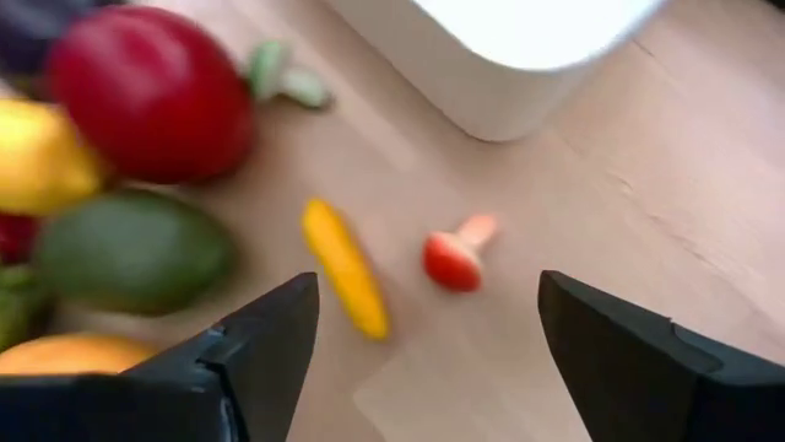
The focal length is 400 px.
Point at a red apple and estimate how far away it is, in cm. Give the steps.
Location: (153, 91)
Opposite edges: (99, 150), (211, 38)
Size in pixels = √((211 - 99)² + (150 - 38)²) = 158 px
True size ≈ 6.1 cm
Depth = focal length · true size / size in pixels = 400 · 6.1 / 158 = 15.4 cm
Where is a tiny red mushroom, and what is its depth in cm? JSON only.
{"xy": [456, 259], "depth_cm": 15.4}
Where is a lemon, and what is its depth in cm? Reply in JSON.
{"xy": [37, 161], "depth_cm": 16.4}
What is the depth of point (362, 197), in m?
0.183
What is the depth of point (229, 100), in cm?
15.6
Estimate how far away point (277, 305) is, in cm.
8.3
